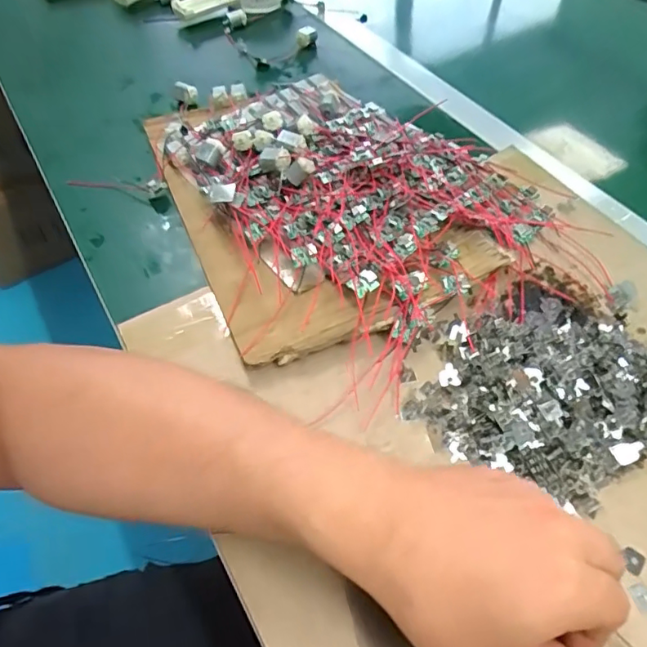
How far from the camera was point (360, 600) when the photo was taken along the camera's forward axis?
0.959 feet

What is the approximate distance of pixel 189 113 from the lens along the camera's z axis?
0.547m

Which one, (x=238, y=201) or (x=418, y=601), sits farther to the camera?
(x=238, y=201)

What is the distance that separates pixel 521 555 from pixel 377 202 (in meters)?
0.293

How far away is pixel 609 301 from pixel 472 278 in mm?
111

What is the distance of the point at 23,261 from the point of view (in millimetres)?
1458

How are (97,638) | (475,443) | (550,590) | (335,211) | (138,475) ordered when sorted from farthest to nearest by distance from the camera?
1. (97,638)
2. (335,211)
3. (475,443)
4. (138,475)
5. (550,590)

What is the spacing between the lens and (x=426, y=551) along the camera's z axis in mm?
232

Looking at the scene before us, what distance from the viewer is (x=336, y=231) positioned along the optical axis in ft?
1.369

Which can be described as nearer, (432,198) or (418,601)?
(418,601)

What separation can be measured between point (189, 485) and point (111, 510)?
6.5 cm

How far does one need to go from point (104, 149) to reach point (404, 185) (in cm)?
34.8

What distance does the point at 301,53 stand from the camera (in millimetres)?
653

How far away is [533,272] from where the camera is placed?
0.428 m

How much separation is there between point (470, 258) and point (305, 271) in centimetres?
13.3

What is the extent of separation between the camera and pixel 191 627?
0.496 metres

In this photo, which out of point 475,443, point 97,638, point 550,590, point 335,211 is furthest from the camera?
point 97,638

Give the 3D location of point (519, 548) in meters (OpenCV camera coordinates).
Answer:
(0.083, 0.095, 0.228)

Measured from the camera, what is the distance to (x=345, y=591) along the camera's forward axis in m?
0.294

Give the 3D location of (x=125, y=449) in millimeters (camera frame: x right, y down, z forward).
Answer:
(-103, 65, 279)

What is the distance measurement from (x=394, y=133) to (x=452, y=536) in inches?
15.09

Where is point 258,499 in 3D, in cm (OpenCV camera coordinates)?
(-3.0, 8.2, 25.4)
